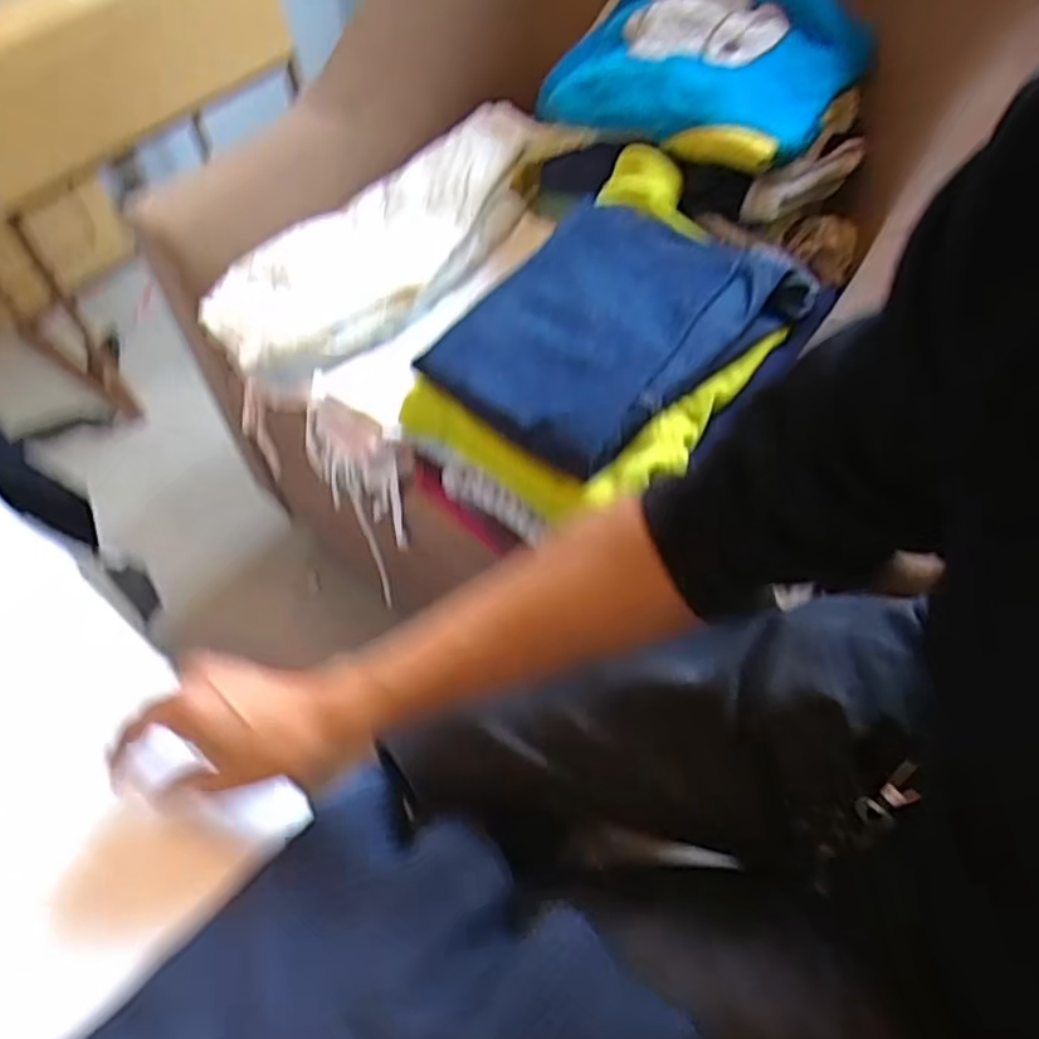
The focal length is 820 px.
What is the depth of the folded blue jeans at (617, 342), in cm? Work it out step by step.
Edge pixels: (537, 460), (757, 250)
Real span ≈ 26.3 cm
Apparent span = √((757 − 537)² + (460 − 250)²) = 304 px
Depth = focal length × real span / apparent span = 820 × 26.3 / 304 = 70.9 cm
